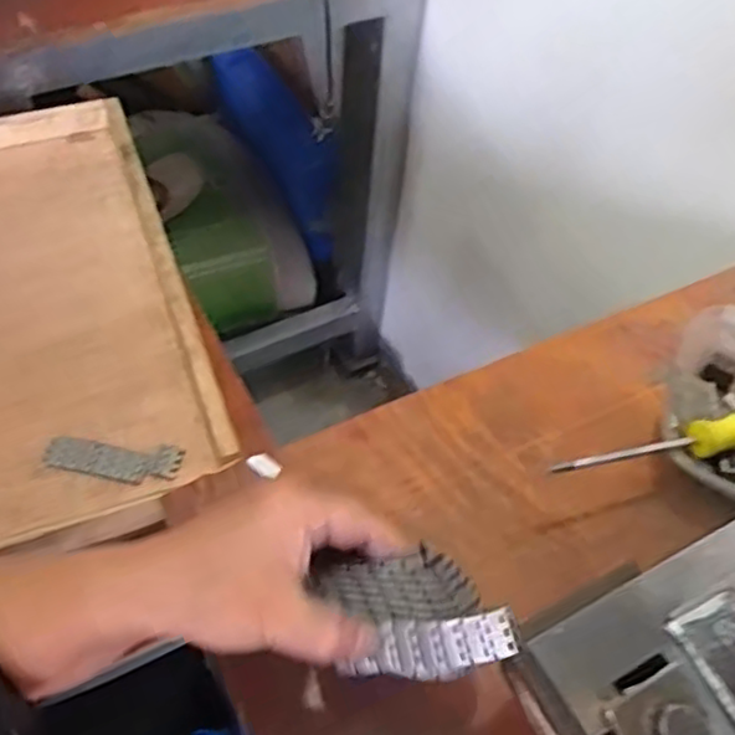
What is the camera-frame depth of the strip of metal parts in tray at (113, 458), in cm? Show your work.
Opposite edges: (43, 456), (180, 468)
Physical span parallel to the image plane: about 8.7 cm
Span in pixels = sqrt((180 - 43)^2 + (468 - 456)^2) = 138 px
Focal length: about 790 px
Distance = focal length * physical span / span in pixels = 790 * 8.7 / 138 = 49.8 cm
